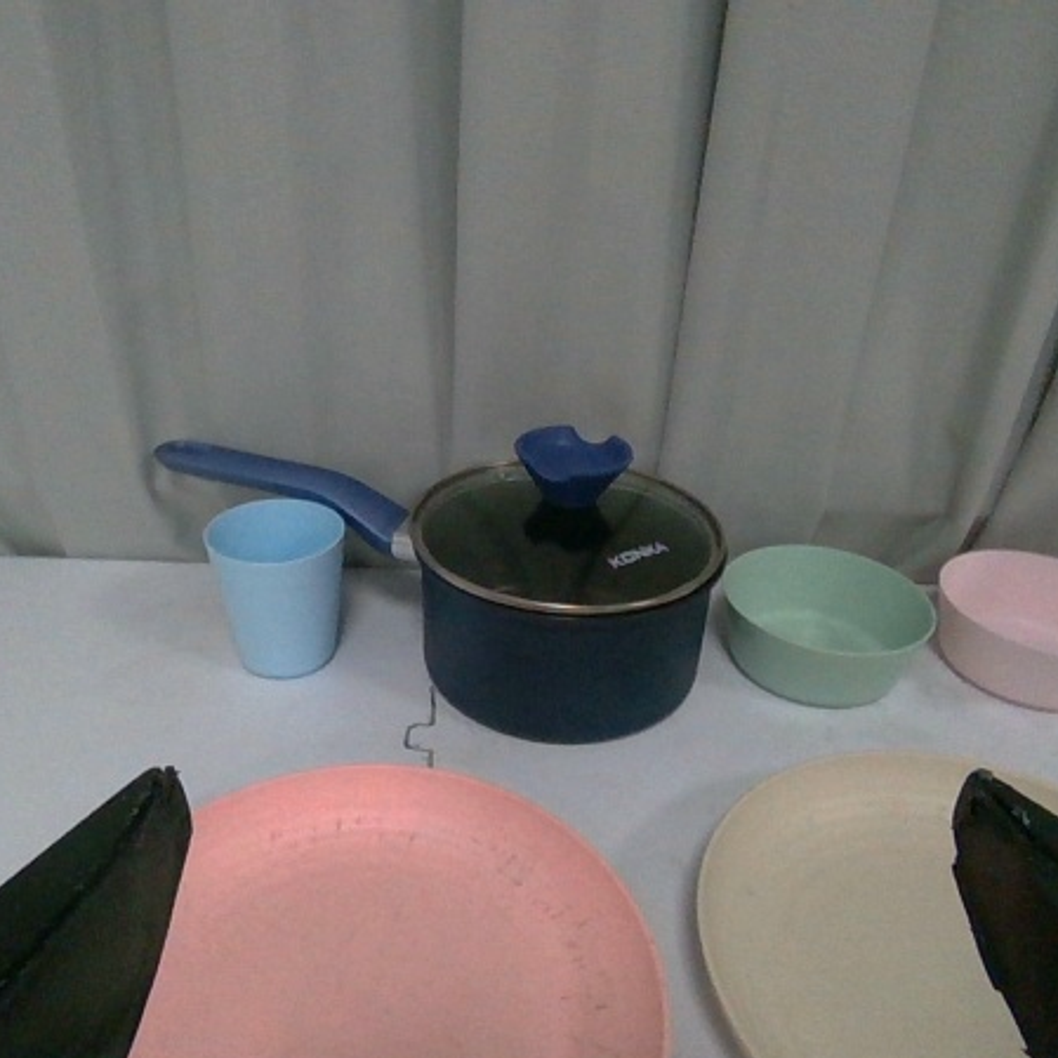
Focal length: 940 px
Query: Would cropping away the left half of the photo leave the part of the cream plate at (851, 983) in it?
Result: yes
Query: Would turning the camera right reduce the error in centring the green bowl at (825, 625)?
Result: yes
